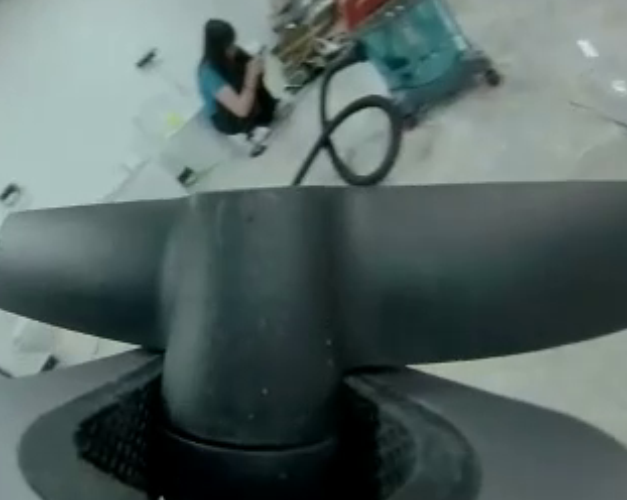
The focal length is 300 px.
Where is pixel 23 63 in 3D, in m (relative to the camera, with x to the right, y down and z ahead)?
(-2.267, -1.420, 1.447)

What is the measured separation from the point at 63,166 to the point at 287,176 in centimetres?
192.8

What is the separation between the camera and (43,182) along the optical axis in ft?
5.634

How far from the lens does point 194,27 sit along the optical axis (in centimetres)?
251.5

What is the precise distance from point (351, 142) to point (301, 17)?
2895 millimetres

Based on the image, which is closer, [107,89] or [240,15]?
[107,89]

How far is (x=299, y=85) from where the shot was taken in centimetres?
192.2

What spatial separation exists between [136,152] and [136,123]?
33.5 centimetres

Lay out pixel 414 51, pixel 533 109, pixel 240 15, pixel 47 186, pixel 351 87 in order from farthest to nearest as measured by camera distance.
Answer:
1. pixel 240 15
2. pixel 47 186
3. pixel 351 87
4. pixel 414 51
5. pixel 533 109

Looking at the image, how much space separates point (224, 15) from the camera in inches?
109.15

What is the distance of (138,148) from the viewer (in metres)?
2.235

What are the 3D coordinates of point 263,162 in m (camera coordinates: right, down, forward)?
(-0.260, -0.463, 1.557)

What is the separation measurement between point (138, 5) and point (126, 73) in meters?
0.822

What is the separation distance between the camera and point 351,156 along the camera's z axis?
1.021 meters

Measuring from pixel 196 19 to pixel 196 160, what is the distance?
1.808m

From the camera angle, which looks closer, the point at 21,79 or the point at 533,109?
the point at 533,109

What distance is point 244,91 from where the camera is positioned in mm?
1530

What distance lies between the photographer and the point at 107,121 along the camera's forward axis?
202.7cm

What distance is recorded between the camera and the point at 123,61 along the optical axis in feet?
6.729

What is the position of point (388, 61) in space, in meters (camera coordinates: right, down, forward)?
(0.240, -0.543, 0.801)

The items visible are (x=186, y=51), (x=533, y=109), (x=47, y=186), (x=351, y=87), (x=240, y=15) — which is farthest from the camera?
(x=240, y=15)

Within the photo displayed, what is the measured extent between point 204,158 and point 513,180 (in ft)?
6.908

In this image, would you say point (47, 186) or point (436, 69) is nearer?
point (436, 69)
